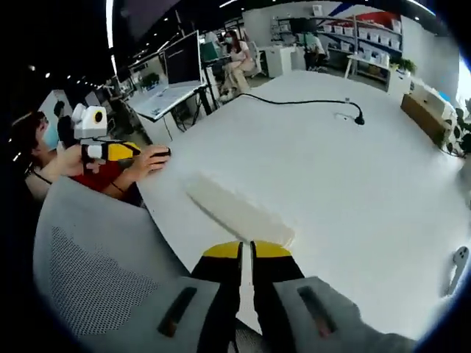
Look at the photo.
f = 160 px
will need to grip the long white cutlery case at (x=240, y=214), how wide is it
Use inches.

A grasp on the long white cutlery case at (x=240, y=214) requires a jaw opening of about 2.8 inches.

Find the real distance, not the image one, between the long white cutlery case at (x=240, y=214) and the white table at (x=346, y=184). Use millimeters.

The white table at (x=346, y=184) lies at a distance from the long white cutlery case at (x=240, y=214) of about 228 millimeters.

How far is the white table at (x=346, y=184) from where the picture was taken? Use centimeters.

The white table at (x=346, y=184) has a depth from the camera of 27.1 centimeters.

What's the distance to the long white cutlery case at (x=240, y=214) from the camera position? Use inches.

The depth of the long white cutlery case at (x=240, y=214) is 11.3 inches.

